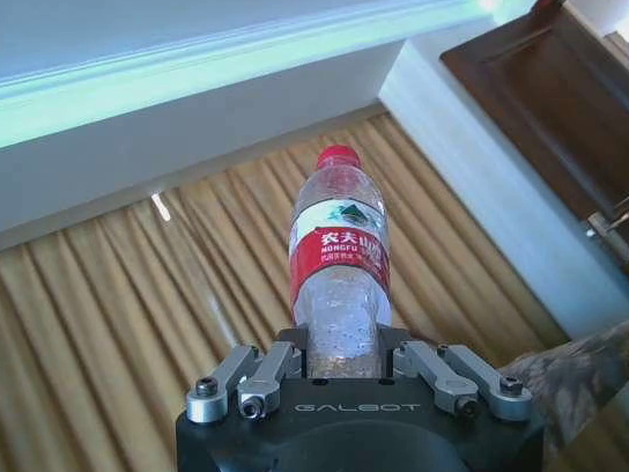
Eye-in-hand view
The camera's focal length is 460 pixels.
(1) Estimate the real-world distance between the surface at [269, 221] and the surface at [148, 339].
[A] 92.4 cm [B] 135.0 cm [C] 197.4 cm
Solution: [A]
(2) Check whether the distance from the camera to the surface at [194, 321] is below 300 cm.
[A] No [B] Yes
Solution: [B]
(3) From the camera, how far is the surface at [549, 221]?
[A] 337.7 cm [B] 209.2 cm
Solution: [B]
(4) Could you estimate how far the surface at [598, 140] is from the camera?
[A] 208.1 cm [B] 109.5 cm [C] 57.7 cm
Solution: [A]
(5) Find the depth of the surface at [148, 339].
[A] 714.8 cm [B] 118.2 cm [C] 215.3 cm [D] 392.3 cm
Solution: [C]
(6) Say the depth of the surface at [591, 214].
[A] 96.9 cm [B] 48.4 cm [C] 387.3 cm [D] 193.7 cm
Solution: [D]
